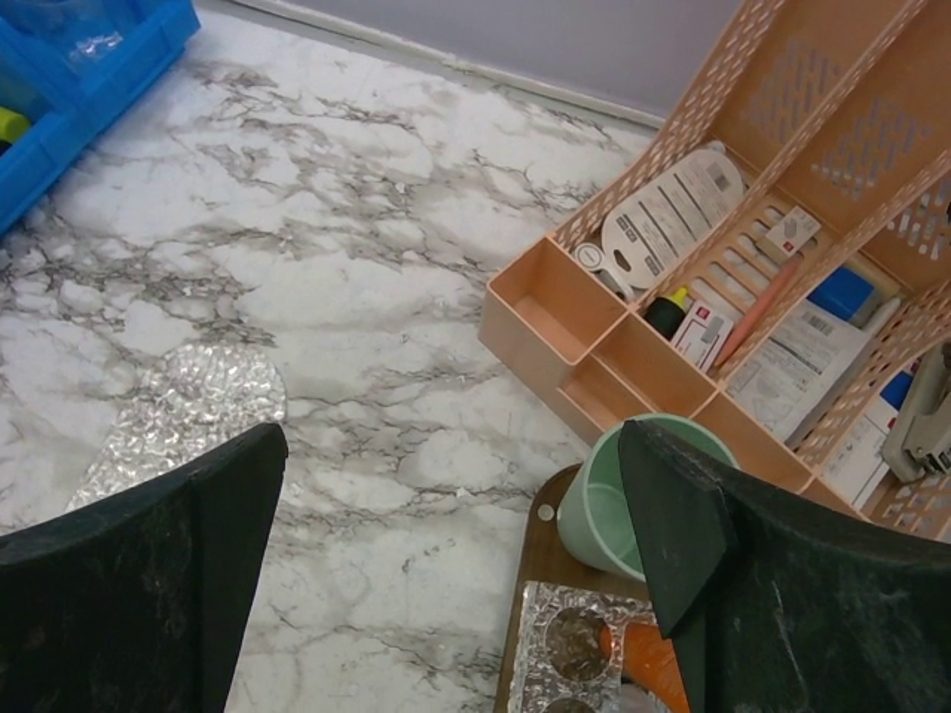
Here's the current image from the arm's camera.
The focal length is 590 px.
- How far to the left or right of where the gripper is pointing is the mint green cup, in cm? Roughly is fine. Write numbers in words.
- Right seven centimetres
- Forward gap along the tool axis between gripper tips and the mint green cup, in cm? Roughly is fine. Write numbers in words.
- Four centimetres
